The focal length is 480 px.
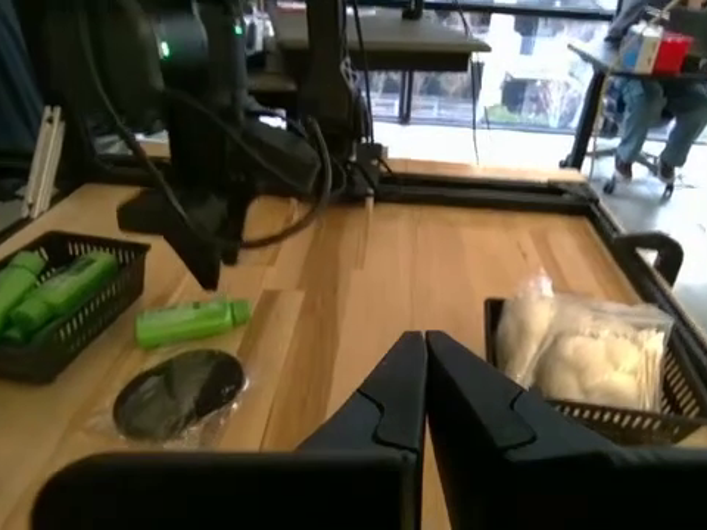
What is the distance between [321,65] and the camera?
581 millimetres

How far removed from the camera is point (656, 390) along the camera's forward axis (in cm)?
33.9

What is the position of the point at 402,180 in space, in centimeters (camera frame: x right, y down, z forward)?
(7.6, -12.7, 71.9)

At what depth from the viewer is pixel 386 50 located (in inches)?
41.04

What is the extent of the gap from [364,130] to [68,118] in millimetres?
396

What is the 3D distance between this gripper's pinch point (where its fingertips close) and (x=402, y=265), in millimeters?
445

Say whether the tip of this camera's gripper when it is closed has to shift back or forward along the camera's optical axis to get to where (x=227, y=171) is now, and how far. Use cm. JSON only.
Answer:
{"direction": "forward", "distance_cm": 24.3}

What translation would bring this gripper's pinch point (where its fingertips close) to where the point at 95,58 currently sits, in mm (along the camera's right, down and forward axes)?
(-149, -124, 144)

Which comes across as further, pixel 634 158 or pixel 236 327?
pixel 634 158

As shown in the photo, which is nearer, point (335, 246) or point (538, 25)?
point (335, 246)

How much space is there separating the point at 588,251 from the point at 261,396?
1.439 feet

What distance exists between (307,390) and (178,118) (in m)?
0.225

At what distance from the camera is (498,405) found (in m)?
0.068

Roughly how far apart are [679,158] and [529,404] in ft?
10.983

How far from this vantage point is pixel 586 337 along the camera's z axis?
35.2 centimetres

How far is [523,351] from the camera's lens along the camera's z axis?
35.0 cm

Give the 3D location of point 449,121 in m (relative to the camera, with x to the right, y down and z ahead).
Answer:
(0.737, -1.090, 3.595)

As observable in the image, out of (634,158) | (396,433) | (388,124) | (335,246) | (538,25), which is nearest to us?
(396,433)

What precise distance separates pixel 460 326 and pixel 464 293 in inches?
2.19

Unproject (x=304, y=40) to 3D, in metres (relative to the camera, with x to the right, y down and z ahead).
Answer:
(-0.100, -0.461, 0.989)

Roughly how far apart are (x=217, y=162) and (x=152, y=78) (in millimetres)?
89

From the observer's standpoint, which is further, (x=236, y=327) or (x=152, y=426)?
(x=236, y=327)

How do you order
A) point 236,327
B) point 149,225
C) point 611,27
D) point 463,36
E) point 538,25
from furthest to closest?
point 538,25
point 611,27
point 463,36
point 236,327
point 149,225

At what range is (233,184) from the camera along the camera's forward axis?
36.4cm

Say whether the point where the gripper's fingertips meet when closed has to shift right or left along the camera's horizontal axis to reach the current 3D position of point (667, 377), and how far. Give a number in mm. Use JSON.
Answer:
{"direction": "right", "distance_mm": 232}

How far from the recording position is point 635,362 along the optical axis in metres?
0.342

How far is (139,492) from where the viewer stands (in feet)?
0.118
